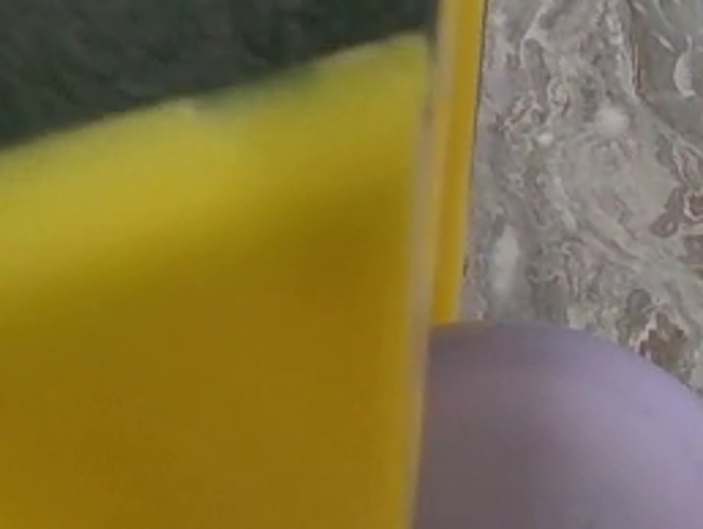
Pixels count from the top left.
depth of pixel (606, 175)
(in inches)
18.9 inches
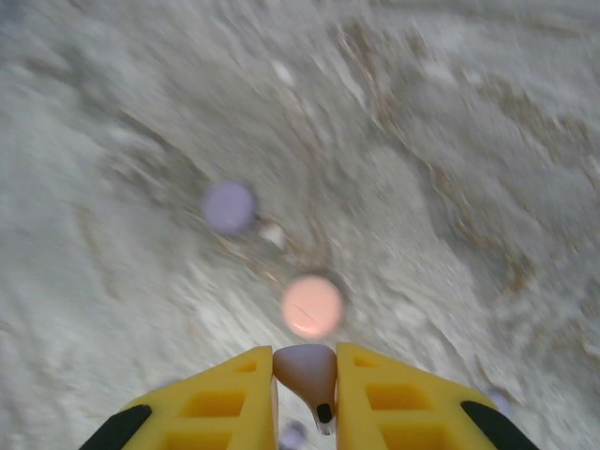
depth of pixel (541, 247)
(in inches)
11.0 inches
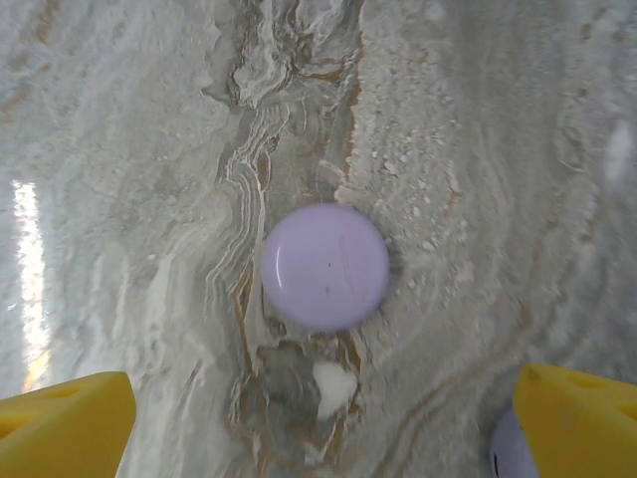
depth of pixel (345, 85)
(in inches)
6.9 inches
